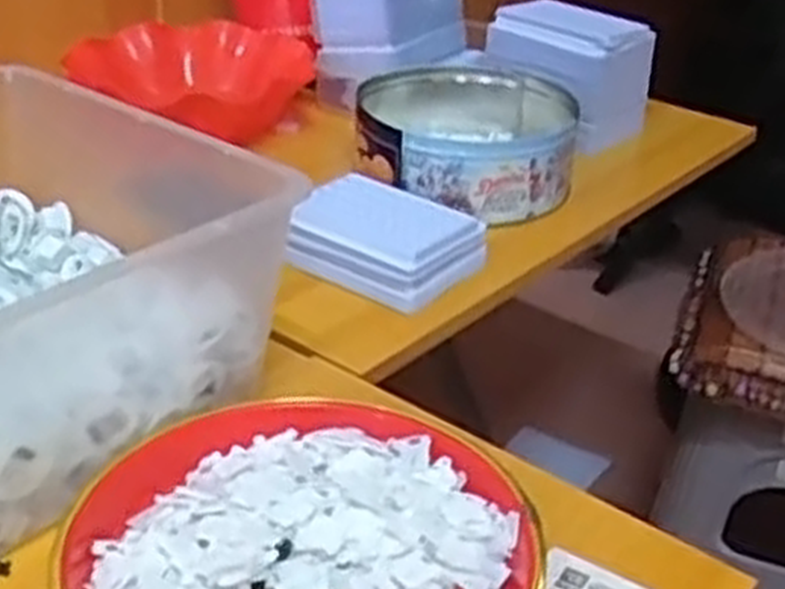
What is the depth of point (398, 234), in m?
0.782
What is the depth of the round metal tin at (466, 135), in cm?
94.3
